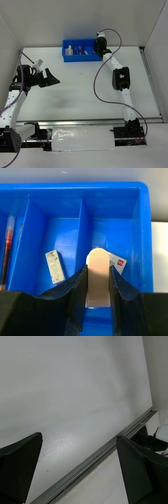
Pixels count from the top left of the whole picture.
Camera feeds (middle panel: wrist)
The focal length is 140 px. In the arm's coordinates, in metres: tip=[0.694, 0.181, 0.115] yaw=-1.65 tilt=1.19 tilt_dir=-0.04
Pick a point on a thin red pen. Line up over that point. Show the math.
Thin red pen: pixel (6, 255)
Where the gripper would land: (98, 268)
Error right in the picture ≈ -0.174 m
Error up in the picture ≈ 0.038 m
Picture right, in the arm's axes = (cos(yaw), sin(yaw)) = (cos(-1.65), sin(-1.65)) = (-0.079, -0.997)
Picture up, in the arm's axes = (-sin(yaw), cos(yaw)) = (0.997, -0.079)
Move = error right * picture right + error up * picture up = -0.174 * (-0.079, -0.997) + 0.038 * (0.997, -0.079) = (0.052, 0.170) m
Target = tip + move = (0.694, 0.181) + (0.052, 0.170) = (0.746, 0.351) m
Distance to move = sqrt(0.052^2 + 0.170^2) = 0.178 m
Already lined up (within 0.02 m)? 0.178 >= 0.02, so no
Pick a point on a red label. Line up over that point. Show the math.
Red label: pixel (118, 263)
Where the gripper would land: (98, 268)
Error right in the picture ≈ 0.023 m
Error up in the picture ≈ 0.020 m
Picture right, in the arm's axes = (cos(yaw), sin(yaw)) = (cos(-1.65), sin(-1.65)) = (-0.079, -0.997)
Picture up, in the arm's axes = (-sin(yaw), cos(yaw)) = (0.997, -0.079)
Move = error right * picture right + error up * picture up = 0.023 * (-0.079, -0.997) + 0.020 * (0.997, -0.079) = (0.018, -0.025) m
Target = tip + move = (0.694, 0.181) + (0.018, -0.025) = (0.712, 0.156) m
Distance to move = sqrt(0.018^2 + (-0.025)^2) = 0.031 m
Already lined up (within 0.02 m)? 0.031 >= 0.02, so no
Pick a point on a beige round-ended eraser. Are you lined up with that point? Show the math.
Beige round-ended eraser: pixel (98, 262)
Where the gripper would land: (98, 268)
Error right in the picture ≈ 0.003 m
Error up in the picture ≈ 0.002 m
Picture right, in the arm's axes = (cos(yaw), sin(yaw)) = (cos(-1.65), sin(-1.65)) = (-0.079, -0.997)
Picture up, in the arm's axes = (-sin(yaw), cos(yaw)) = (0.997, -0.079)
Move = error right * picture right + error up * picture up = 0.003 * (-0.079, -0.997) + 0.002 * (0.997, -0.079) = (0.002, -0.003) m
Target = tip + move = (0.694, 0.181) + (0.002, -0.003) = (0.696, 0.178) m
Distance to move = sqrt(0.002^2 + (-0.003)^2) = 0.004 m
Lined up (within 0.02 m)? 0.004 < 0.02, so yes
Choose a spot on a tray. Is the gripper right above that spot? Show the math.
Tray: pixel (144, 238)
Where the gripper would land: (98, 268)
Error right in the picture ≈ 0.052 m
Error up in the picture ≈ 0.036 m
Picture right, in the arm's axes = (cos(yaw), sin(yaw)) = (cos(-1.65), sin(-1.65)) = (-0.079, -0.997)
Picture up, in the arm's axes = (-sin(yaw), cos(yaw)) = (0.997, -0.079)
Move = error right * picture right + error up * picture up = 0.052 * (-0.079, -0.997) + 0.036 * (0.997, -0.079) = (0.032, -0.055) m
Target = tip + move = (0.694, 0.181) + (0.032, -0.055) = (0.726, 0.126) m
Distance to move = sqrt(0.032^2 + (-0.055)^2) = 0.064 m
Lined up (within 0.02 m)? 0.064 >= 0.02, so no
